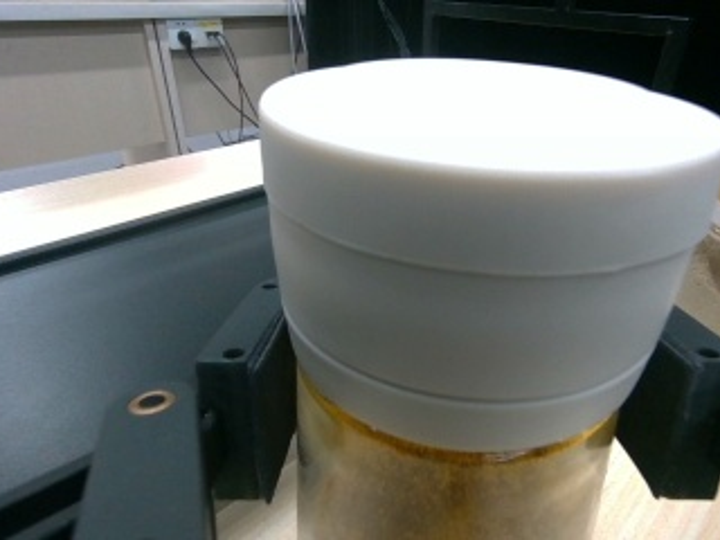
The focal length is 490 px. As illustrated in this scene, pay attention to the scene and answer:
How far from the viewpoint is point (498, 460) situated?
0.063 meters

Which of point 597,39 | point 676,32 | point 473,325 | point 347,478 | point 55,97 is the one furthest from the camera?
point 55,97

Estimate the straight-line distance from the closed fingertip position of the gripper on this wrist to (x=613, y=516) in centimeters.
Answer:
12.2

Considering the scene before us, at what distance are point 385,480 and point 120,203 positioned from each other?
415mm

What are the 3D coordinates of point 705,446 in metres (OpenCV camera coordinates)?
(0.053, 0.027, 0.070)

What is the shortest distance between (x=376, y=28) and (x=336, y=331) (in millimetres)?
1551

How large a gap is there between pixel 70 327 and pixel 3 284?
0.069 metres

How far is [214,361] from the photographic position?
0.073 meters

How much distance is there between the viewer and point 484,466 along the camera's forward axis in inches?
2.51

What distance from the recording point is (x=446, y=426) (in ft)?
0.201

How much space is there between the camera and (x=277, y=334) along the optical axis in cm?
8.1

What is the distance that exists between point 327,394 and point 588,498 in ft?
0.147

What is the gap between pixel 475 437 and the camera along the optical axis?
61mm

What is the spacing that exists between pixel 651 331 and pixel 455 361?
2.9cm

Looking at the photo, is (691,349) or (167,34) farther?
(167,34)

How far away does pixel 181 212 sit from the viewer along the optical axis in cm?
36.2

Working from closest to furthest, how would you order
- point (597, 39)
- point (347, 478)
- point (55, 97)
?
point (347, 478), point (597, 39), point (55, 97)

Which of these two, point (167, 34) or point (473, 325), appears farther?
point (167, 34)

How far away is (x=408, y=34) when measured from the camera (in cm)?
142.9

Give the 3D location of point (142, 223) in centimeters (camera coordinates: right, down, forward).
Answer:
(-14.8, -3.2, 35.0)

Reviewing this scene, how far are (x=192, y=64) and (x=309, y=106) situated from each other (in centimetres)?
166.5

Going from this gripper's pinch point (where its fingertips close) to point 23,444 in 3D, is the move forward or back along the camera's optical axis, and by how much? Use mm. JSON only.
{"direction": "forward", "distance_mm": 88}

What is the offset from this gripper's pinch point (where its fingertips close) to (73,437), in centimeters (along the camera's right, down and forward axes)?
(-13.3, 5.9, 9.1)

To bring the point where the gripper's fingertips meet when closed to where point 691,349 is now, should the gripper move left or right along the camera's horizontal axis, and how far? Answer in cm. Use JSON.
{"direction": "right", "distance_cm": 3.0}

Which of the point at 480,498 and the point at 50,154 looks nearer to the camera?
the point at 480,498

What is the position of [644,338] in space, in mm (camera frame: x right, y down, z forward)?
(38, 9, 62)

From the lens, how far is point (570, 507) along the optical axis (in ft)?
0.234
